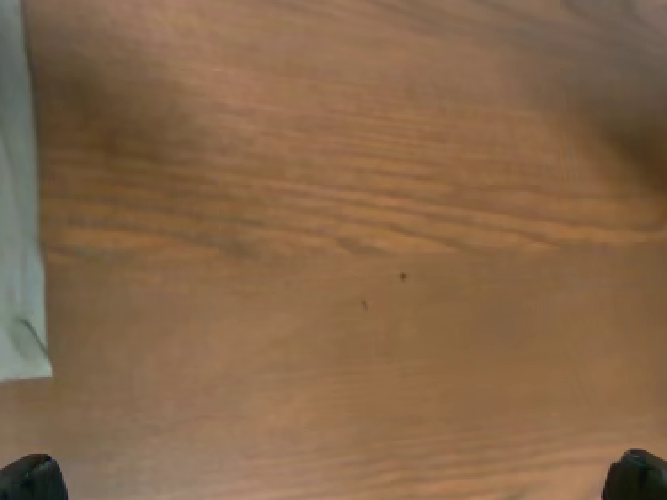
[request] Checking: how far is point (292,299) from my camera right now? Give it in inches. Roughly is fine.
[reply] 15 in
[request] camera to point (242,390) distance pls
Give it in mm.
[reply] 347 mm
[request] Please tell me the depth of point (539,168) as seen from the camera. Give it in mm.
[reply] 505 mm
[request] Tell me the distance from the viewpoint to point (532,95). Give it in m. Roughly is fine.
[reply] 0.53 m
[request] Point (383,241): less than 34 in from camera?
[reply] Yes
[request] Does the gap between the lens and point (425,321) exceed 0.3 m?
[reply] Yes
